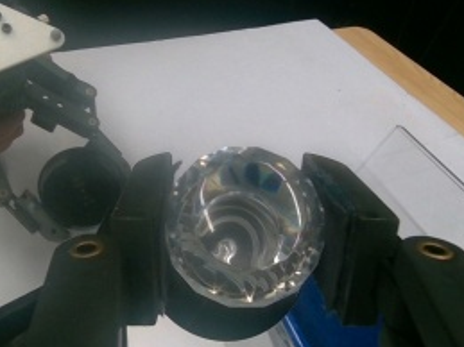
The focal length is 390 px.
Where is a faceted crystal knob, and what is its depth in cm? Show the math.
Position in the image: (244, 220)
Endpoints: (240, 307), (249, 150)
Size in the image = √((249 − 240)² + (307 − 150)²) = 157 px
Real size ≈ 3.4 cm
Distance from the camera = focal length × real size ÷ size in the image = 390 × 3.4 ÷ 157 = 8.4 cm
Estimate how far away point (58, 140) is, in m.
0.365
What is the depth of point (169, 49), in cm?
49.3
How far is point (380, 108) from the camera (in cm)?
44.6
